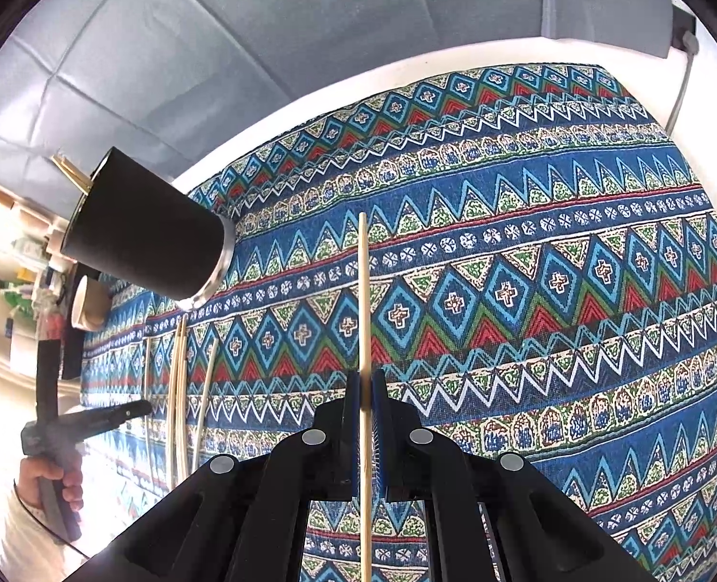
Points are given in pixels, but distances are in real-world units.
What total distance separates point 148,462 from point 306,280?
0.311 m

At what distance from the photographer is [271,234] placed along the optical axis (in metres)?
0.264

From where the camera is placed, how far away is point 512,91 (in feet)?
0.665

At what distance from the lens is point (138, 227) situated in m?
0.189

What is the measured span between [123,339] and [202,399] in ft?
0.802

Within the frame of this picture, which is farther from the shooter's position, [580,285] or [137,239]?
[137,239]

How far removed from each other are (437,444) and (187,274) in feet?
0.863

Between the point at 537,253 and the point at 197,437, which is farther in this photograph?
the point at 197,437

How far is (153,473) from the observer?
0.243 metres

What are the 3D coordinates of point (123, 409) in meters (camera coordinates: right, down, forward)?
(-0.260, 0.127, 0.228)

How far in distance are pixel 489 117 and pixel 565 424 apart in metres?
0.245

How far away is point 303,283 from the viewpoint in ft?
0.755

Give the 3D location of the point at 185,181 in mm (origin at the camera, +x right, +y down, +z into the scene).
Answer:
(-281, -183, 400)

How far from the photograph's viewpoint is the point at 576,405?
4.95 inches

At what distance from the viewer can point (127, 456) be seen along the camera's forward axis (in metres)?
0.274

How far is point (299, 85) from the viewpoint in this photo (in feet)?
0.976

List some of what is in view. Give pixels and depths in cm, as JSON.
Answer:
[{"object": "black holder", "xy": [149, 241], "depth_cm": 20.2}]
